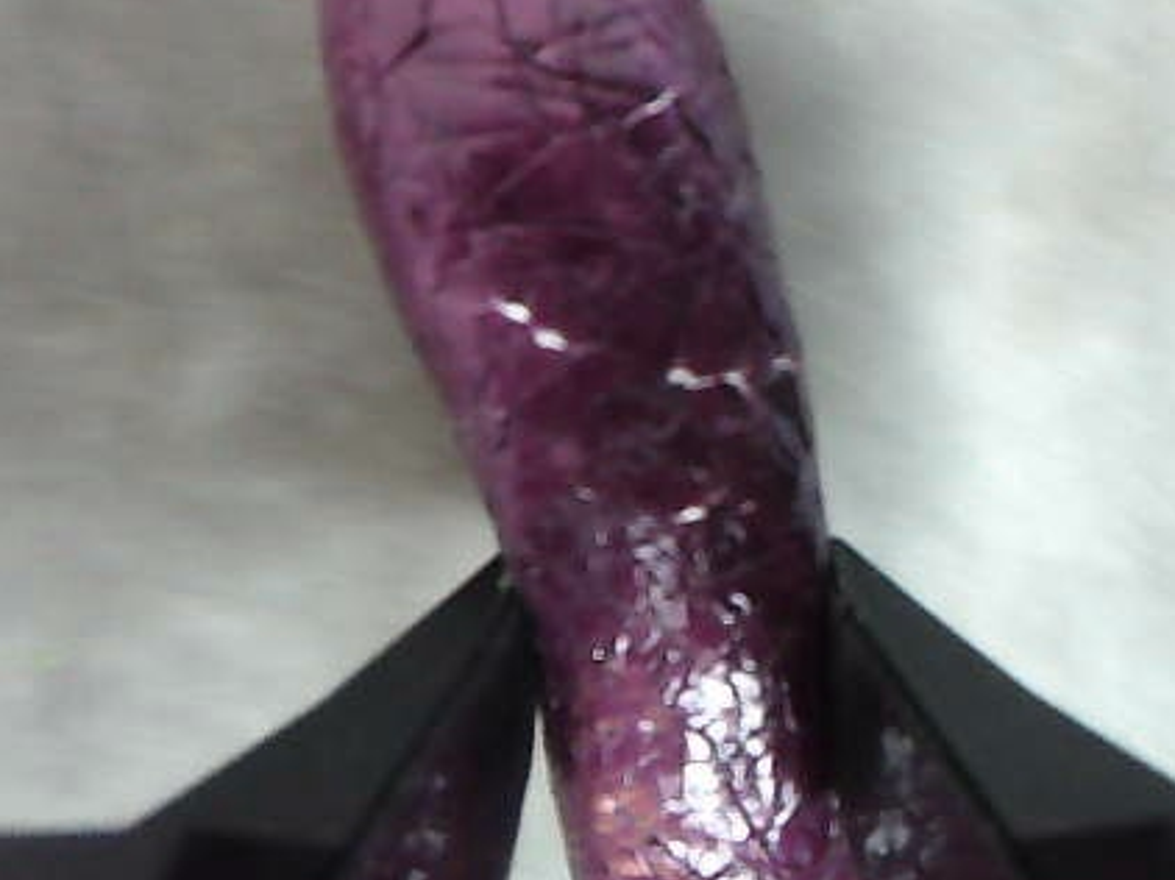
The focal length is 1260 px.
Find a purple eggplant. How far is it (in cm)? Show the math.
Pixel: (541, 132)
Edges: (474, 468), (798, 366)
Span in the image = sqrt((798 - 474)^2 + (468 - 366)^2) = 340 px
Actual span ≈ 2.9 cm
Depth = focal length * actual span / span in the image = 1260 * 2.9 / 340 = 10.7 cm
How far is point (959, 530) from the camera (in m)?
0.162
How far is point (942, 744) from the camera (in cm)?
9.0
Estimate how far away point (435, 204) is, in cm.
10.2
